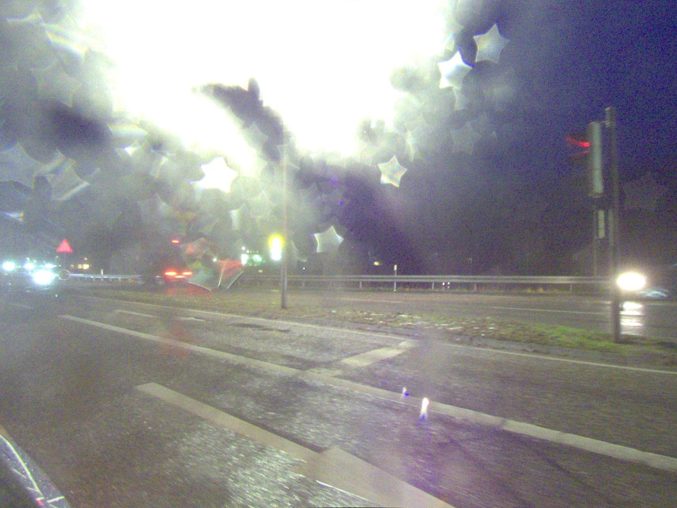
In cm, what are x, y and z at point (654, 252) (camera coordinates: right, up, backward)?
(1670, 4, -2162)

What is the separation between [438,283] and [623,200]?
1686 cm

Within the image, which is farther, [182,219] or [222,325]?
[182,219]

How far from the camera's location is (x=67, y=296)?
21095mm

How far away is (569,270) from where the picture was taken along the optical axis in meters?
20.0

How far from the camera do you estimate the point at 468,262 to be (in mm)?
22498

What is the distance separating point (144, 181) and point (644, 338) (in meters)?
7.34

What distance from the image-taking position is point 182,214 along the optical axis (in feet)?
105

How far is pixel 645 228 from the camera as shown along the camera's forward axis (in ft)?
72.2

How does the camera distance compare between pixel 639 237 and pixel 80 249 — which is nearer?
pixel 639 237

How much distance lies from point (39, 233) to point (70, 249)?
1.77 meters

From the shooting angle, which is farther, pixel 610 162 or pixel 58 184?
pixel 58 184

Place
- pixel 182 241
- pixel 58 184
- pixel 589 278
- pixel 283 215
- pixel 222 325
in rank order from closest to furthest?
pixel 222 325, pixel 283 215, pixel 589 278, pixel 58 184, pixel 182 241

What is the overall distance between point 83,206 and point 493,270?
24.5m

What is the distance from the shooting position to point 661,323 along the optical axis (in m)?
8.58

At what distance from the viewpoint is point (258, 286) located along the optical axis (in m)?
32.7

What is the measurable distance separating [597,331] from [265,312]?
7.66 m

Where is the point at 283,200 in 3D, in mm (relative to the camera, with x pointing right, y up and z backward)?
(-1527, 1445, -11922)

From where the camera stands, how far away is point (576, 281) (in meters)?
17.5

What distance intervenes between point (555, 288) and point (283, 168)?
1471 centimetres

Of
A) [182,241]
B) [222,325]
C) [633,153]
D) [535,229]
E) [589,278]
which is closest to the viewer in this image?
[633,153]

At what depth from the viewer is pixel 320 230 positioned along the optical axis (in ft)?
148

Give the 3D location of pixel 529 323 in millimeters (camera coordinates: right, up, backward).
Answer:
(3652, -1288, -7920)
